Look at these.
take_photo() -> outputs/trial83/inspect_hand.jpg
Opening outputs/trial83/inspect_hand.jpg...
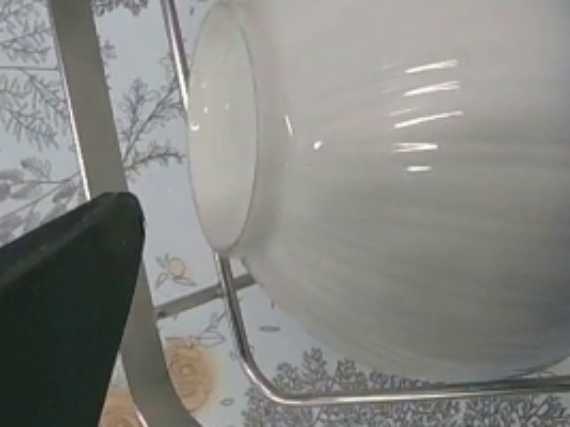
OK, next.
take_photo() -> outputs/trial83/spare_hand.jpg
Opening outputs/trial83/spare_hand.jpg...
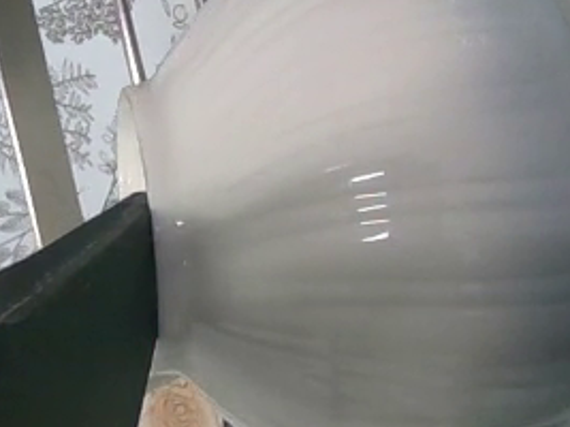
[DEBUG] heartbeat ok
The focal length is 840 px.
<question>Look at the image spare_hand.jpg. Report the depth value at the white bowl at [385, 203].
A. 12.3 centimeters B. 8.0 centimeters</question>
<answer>A. 12.3 centimeters</answer>
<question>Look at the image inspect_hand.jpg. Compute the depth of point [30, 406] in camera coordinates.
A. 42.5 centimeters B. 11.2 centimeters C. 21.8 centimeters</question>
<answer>B. 11.2 centimeters</answer>
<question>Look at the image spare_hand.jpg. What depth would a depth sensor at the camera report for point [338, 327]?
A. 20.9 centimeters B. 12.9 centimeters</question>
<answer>B. 12.9 centimeters</answer>
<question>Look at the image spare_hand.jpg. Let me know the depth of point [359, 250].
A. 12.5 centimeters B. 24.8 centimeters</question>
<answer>A. 12.5 centimeters</answer>
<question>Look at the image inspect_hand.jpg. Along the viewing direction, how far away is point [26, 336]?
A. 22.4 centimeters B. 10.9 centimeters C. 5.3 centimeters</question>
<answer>B. 10.9 centimeters</answer>
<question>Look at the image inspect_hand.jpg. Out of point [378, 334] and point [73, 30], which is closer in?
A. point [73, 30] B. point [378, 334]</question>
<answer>B. point [378, 334]</answer>
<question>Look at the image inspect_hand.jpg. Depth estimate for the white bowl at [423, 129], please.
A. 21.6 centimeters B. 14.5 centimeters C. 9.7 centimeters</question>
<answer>B. 14.5 centimeters</answer>
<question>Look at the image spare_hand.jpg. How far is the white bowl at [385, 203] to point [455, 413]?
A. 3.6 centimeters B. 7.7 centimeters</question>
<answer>A. 3.6 centimeters</answer>
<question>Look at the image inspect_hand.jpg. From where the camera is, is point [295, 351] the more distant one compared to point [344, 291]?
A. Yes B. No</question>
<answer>A. Yes</answer>
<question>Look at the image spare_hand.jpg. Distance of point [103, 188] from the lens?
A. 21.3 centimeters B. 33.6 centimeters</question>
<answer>B. 33.6 centimeters</answer>
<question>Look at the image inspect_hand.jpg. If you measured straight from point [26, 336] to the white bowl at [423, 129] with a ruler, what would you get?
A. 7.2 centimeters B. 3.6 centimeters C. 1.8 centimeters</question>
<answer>A. 7.2 centimeters</answer>
